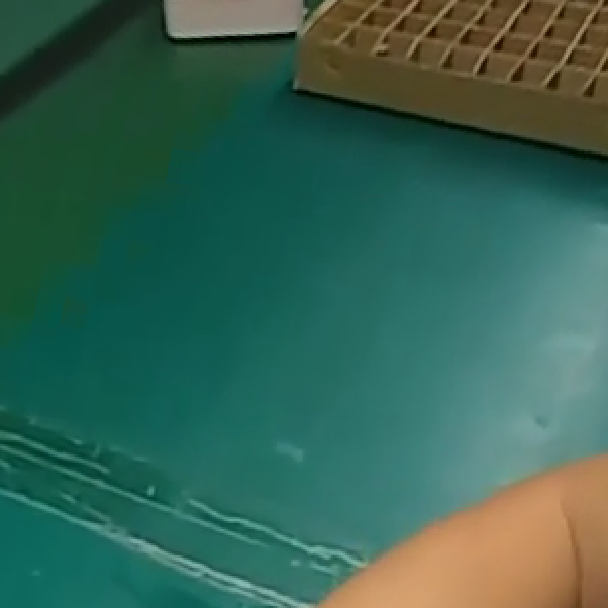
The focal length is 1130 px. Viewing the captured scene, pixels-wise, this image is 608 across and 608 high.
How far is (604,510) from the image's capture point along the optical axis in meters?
0.429

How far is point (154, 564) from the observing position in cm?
53.5

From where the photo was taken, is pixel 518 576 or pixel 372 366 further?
pixel 372 366

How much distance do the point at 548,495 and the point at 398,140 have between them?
0.457 metres

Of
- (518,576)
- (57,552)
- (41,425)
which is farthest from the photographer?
(41,425)

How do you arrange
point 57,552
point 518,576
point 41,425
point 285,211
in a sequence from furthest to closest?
1. point 285,211
2. point 41,425
3. point 57,552
4. point 518,576

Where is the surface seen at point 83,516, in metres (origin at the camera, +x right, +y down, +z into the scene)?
(-0.112, 0.107, 0.560)

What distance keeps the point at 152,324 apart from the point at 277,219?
129 millimetres

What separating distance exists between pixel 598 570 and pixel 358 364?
481 mm

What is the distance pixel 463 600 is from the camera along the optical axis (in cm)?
42.2

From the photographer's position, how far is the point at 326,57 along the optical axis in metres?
0.891

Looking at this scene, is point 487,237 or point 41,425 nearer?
point 41,425

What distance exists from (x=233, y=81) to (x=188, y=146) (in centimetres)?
10.8

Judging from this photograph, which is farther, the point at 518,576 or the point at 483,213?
the point at 483,213

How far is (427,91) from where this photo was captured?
85.9cm

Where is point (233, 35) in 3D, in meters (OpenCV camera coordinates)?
(-0.063, -0.236, 1.018)

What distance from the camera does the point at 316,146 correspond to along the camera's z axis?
0.842m

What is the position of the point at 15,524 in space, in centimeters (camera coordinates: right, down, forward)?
(-14.4, 11.0, 55.0)

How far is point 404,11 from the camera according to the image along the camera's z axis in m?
0.934

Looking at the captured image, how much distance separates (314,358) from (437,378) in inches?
3.83

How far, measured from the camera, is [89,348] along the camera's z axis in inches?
34.25

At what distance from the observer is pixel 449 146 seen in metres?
0.867

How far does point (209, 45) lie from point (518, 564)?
2.264 ft
